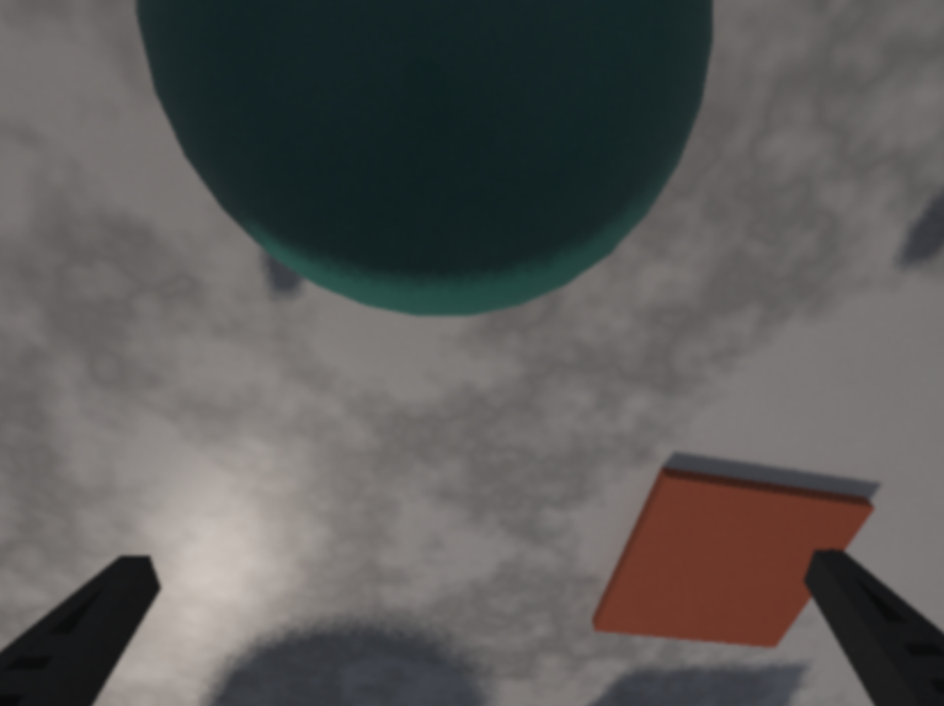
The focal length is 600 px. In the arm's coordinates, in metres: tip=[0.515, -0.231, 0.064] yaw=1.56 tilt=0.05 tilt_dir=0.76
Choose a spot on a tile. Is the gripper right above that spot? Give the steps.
Tile: pixel (723, 558)
Spot straight below the gripper: (482, 440)
Gap right in the image ~ 0.058 m
Gap up in the image ~ -0.035 m
Image right, in the arm's axes = (cos(yaw), sin(yaw)) = (cos(1.56), sin(1.56)) = (0.011, 1.000)
Image up, in the arm's axes = (-sin(yaw), cos(yaw)) = (-1.000, 0.011)
Move = gap right * image right + gap up * image up = 0.058 * (0.011, 1.000) + (-0.035) * (-1.000, 0.011) = (0.036, 0.058) m
Goal = tip + move = (0.515, -0.231) + (0.036, 0.058) = (0.551, -0.173) m
Distance to move = sqrt(0.036**2 + 0.058**2) = 0.068 m
Lined up (within 0.02 m)? 0.068 >= 0.02, so no
